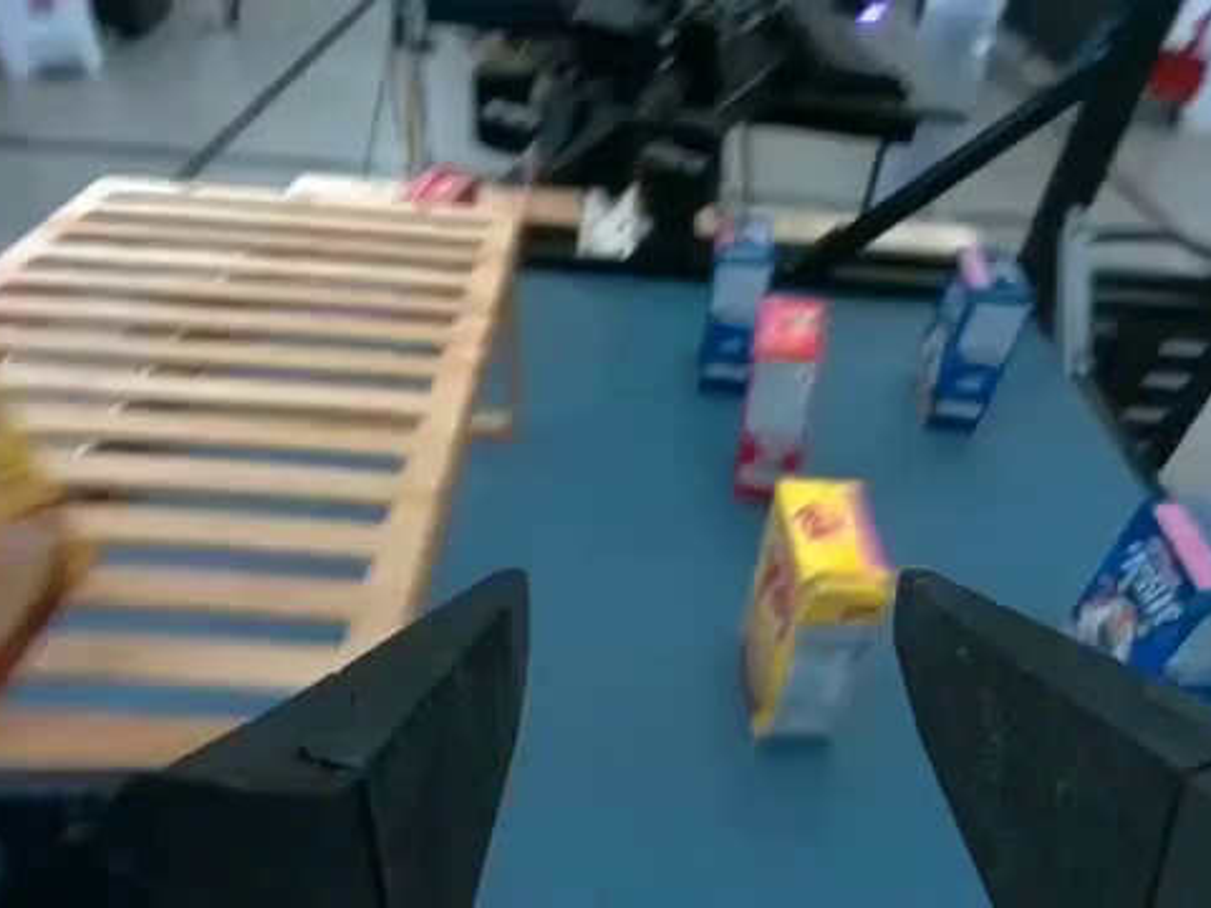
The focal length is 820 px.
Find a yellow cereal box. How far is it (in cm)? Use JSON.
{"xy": [821, 591], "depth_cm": 34.9}
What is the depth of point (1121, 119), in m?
0.681
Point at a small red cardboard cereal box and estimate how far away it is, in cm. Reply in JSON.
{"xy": [788, 344], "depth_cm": 49.1}
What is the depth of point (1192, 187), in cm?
327.8
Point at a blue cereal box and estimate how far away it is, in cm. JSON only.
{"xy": [1184, 609], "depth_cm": 37.6}
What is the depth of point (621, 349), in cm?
68.5
